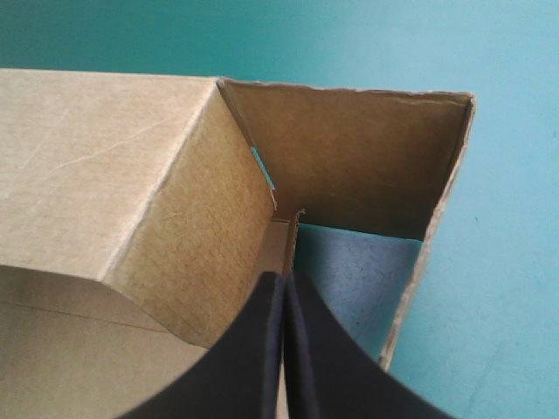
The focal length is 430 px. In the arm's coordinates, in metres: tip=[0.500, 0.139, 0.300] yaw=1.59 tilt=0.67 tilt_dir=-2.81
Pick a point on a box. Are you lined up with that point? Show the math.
Box: at (154, 191)
Where the gripper would land if lowered vertically: (344, 309)
Error right in the picture ≈ -0.050 m
Error up in the picture ≈ 0.038 m
Picture right, in the arm's axes = (cos(yaw), sin(yaw)) = (cos(1.59), sin(1.59)) = (-0.019, 1.000)
Picture up, in the arm's axes = (-sin(yaw), cos(yaw)) = (-1.000, -0.019)
Move = error right × picture right + error up × picture up = -0.050 × (-0.019, 1.000) + 0.038 × (-1.000, -0.019) = (-0.037, -0.051) m
Target = tip + move = (0.500, 0.139) + (-0.037, -0.051) = (0.463, 0.088) m
Distance to move = √((-0.037)² + (-0.051)²) = 0.063 m
Lined up (within 0.02 m)? 0.063 ≥ 0.02, so no
